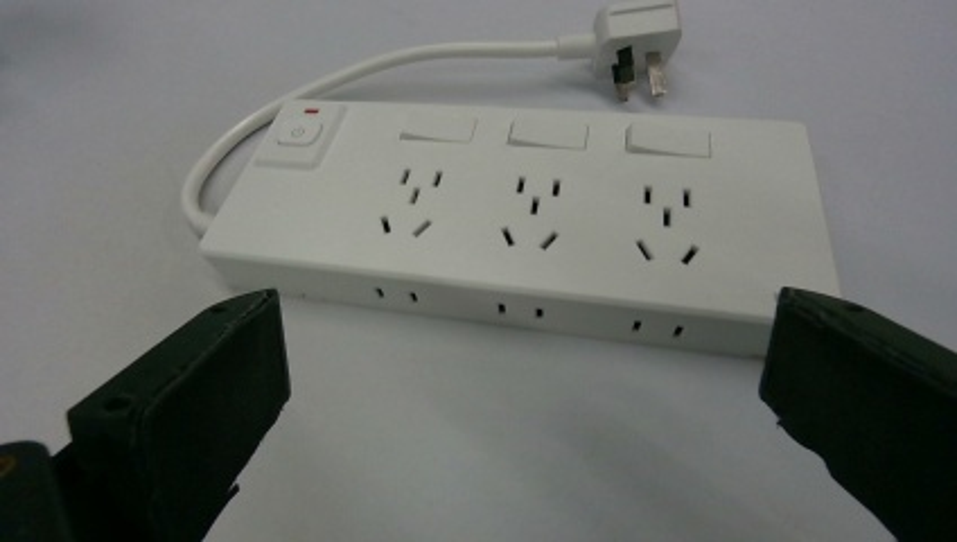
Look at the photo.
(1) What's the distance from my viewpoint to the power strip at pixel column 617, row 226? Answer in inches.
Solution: approx. 6.5 in
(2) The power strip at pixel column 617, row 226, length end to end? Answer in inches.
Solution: approx. 8.4 in
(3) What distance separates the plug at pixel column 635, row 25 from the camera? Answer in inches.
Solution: approx. 8.3 in
